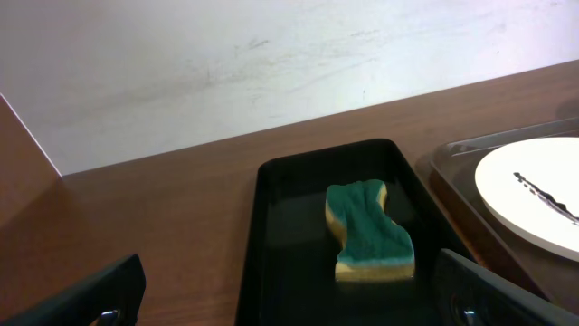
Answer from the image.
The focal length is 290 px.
- What is the remaining forward travel for the fingers to reach the sponge at (376, 254), in cm? Round it. Format: JSON
- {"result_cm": 13}
- Is the sponge at (376, 254) right of the gripper or left of it? Format: JSON
- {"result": "right"}
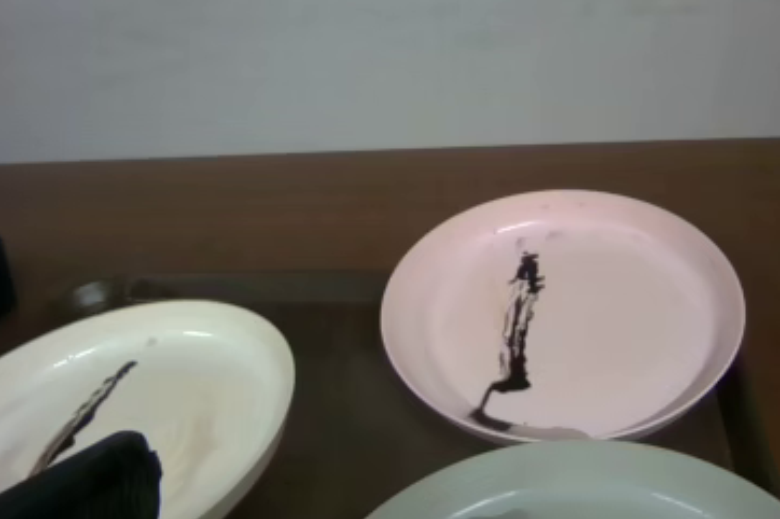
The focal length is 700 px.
- What is the remaining forward travel for the fingers to reach the plate at (567, 313), in cm? Round it. Format: JSON
- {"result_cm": 25}
- Is the plate at (567, 313) right of the gripper or left of it? Format: JSON
- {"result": "right"}
